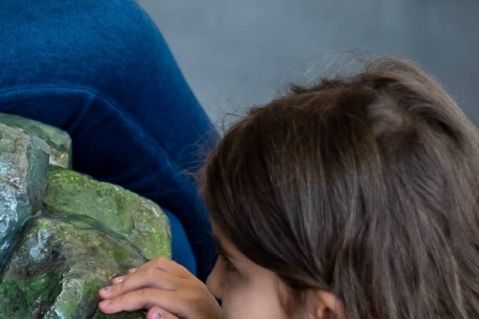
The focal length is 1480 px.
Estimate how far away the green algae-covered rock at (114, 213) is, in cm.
116.6
